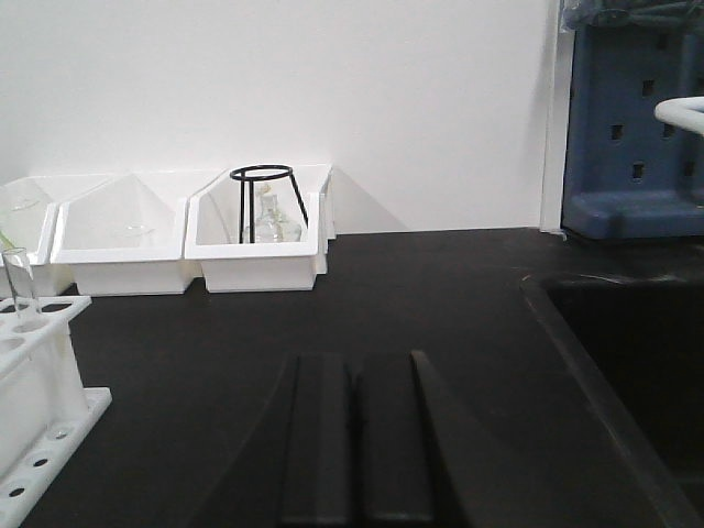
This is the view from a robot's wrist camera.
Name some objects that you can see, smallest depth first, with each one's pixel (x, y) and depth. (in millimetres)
1. white plastic bin: [46, 411]; 408 mm
2. black sink: [635, 348]; 623 mm
3. white plastic bin: [227, 264]; 644 mm
4. clear glass bottle: [272, 226]; 713 mm
5. black metal ring stand: [240, 174]; 713 mm
6. blue plastic drying rack: [629, 174]; 777 mm
7. white plastic bin: [125, 237]; 781 mm
8. white plastic bin: [29, 206]; 797 mm

